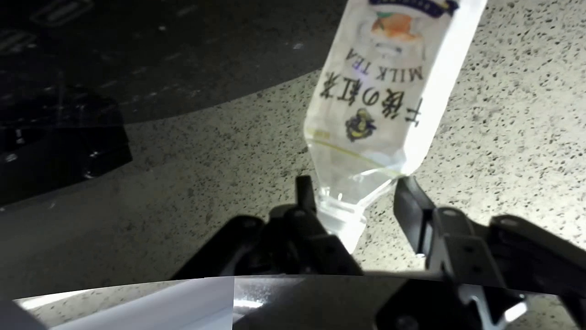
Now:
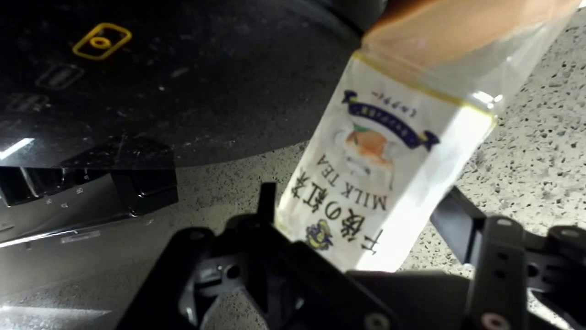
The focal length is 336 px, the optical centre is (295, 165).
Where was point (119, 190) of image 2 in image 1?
[68, 152]
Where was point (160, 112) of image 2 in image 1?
[147, 55]
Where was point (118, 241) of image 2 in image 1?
[52, 214]
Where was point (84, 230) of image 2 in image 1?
[22, 202]
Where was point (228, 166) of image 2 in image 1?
[179, 120]
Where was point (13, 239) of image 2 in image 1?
out of view
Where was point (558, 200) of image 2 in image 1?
[485, 126]
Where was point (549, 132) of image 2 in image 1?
[479, 69]
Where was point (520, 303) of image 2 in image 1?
on the gripper
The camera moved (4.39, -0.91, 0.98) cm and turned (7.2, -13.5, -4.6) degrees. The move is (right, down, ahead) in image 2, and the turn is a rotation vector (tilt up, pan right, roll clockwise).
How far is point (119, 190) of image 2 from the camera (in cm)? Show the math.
Match in image 1: (68, 152)
Lens distortion: small
With the camera's turn undone = (68, 152) rotated by (-7.2, 13.5, 4.6) degrees = (169, 180)
Disparity in x = 169 − 119 = 50 px
Pixels from centre = 169 − 295 = -126 px
Depth = (focal length × move right − pixels from centre × move ahead) ÷ disparity = (336 × 4.39 − (-126) × 0.98) ÷ 50 = (1475.04 − (-123.48)) ÷ 50 = 1598.52 ÷ 50 = 32.0 cm
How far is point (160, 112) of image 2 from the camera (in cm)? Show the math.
Match in image 1: (147, 55)
Lens distortion: small
With the camera's turn undone = (147, 55) rotated by (-7.2, 13.5, 4.6) degrees = (244, 99)
Disparity in x = 244 − 160 = 84 px
Pixels from centre = 244 − 295 = -51 px
Depth = (focal length × move right − pixels from centre × move ahead) ÷ disparity = (336 × 4.39 − (-51) × 0.98) ÷ 84 = (1475.04 − (-49.98)) ÷ 84 = 1525.02 ÷ 84 = 18.2 cm
